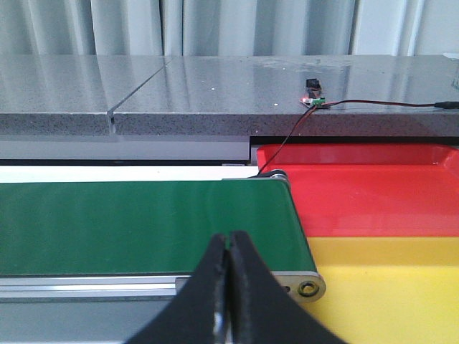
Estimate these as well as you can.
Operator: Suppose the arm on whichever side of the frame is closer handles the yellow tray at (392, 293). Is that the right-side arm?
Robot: yes
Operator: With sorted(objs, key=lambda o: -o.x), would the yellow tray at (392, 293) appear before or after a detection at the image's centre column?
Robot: before
